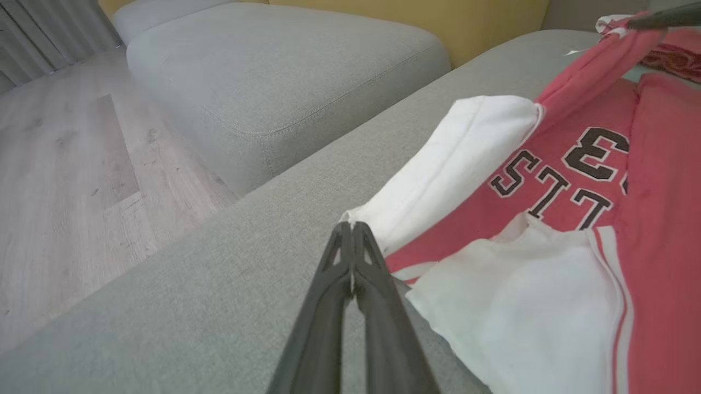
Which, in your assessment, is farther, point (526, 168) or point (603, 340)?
point (526, 168)

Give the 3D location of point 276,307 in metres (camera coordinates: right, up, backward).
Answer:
(-0.052, -0.071, -0.189)

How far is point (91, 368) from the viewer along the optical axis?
18.4cm

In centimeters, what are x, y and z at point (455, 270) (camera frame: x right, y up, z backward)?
(6.8, -4.0, -17.1)

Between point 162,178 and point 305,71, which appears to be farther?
point 162,178

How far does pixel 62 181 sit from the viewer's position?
1005mm

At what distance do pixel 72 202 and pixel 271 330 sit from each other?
120.1cm

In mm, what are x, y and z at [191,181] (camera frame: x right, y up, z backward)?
(-540, 90, -899)

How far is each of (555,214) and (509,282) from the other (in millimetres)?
77

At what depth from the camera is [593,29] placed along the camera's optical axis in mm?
646

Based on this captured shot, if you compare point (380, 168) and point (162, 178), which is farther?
point (162, 178)

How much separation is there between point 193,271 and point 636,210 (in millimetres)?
346

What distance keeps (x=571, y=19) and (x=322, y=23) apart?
654 mm

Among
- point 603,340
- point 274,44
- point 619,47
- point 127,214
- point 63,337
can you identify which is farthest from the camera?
point 127,214

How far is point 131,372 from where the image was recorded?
0.579ft

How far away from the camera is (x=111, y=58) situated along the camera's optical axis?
2085 millimetres

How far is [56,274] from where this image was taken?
27.91 inches

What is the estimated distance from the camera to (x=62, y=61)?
218.6 centimetres

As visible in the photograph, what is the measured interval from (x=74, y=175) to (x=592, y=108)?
1.558m

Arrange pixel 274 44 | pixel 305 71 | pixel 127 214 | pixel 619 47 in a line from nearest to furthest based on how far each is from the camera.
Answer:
pixel 619 47
pixel 305 71
pixel 274 44
pixel 127 214

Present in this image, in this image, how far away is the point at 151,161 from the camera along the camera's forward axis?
1.009 m

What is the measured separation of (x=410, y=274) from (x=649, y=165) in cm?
22.1

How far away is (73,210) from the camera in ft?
2.898
